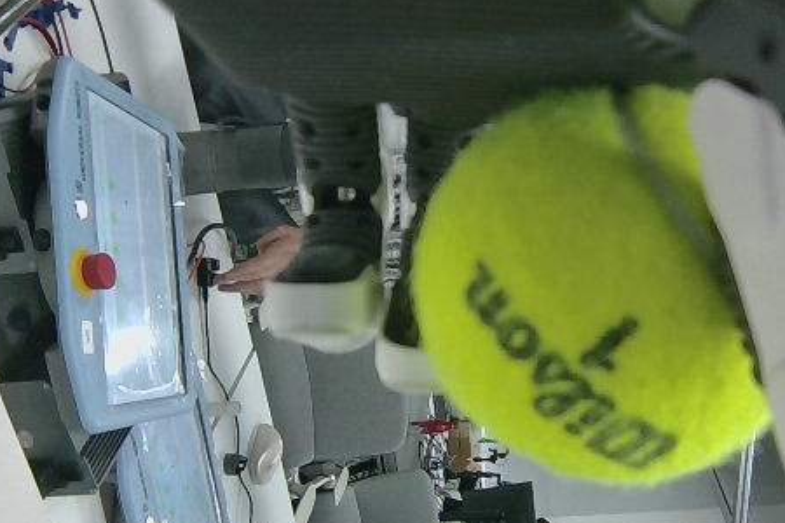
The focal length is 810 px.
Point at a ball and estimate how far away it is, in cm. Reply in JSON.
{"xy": [587, 281], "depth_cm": 9.5}
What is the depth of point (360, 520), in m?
2.542
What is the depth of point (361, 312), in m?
0.148
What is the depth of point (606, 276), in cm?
9.5
